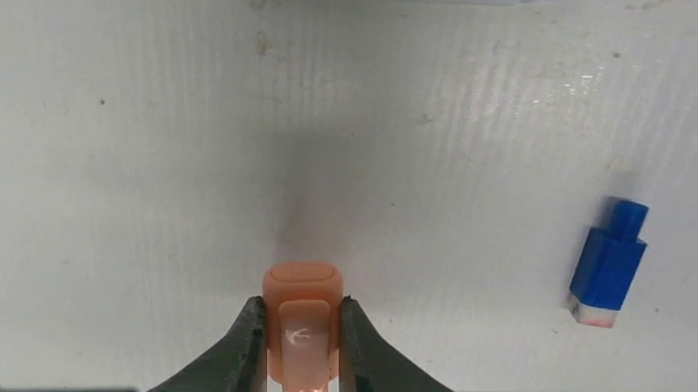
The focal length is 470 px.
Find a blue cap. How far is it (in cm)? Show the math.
Position in the image: (613, 253)
Edge pixels: (593, 306), (631, 201)
Size in the image = √((631 − 593)² + (306 − 201)²) = 112 px
Physical size ≈ 3.4 cm
Depth = focal length × physical size ÷ size in the image = 470 × 3.4 ÷ 112 = 14.3 cm
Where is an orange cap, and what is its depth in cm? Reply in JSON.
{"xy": [302, 291], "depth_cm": 13.5}
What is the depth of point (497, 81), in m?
0.139
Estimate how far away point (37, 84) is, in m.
0.157
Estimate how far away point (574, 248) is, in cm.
15.3
